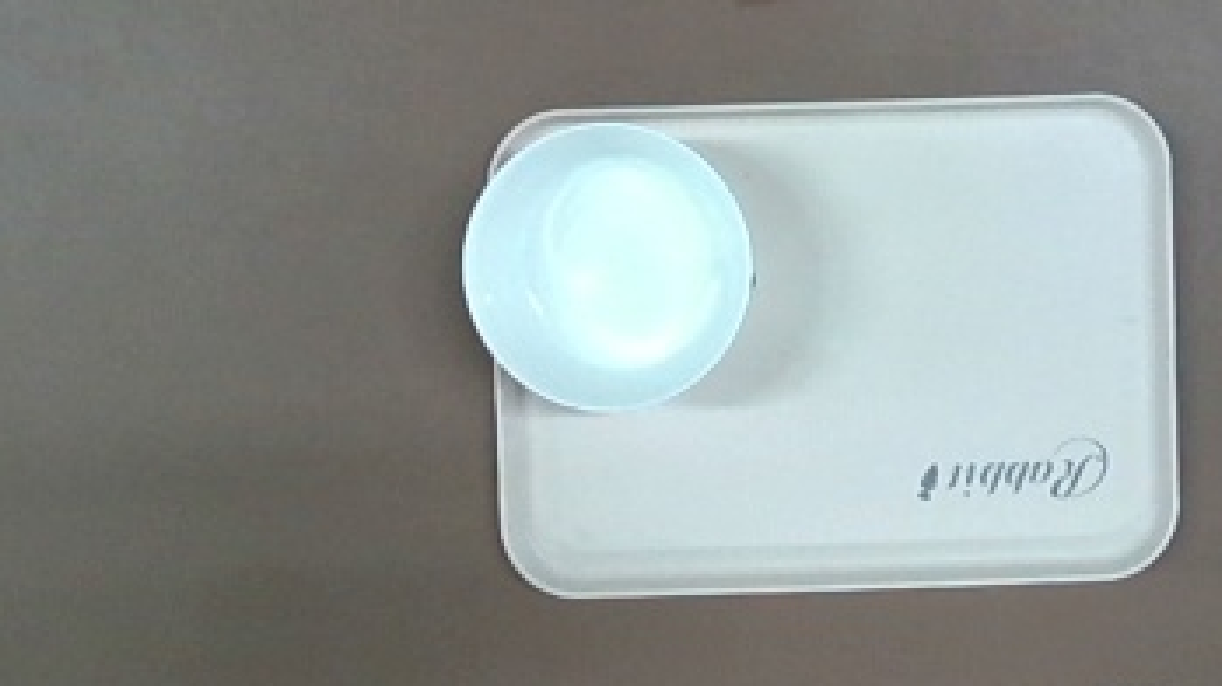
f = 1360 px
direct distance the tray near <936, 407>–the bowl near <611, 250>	163 mm
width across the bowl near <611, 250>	122 mm
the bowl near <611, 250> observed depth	595 mm
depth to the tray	615 mm
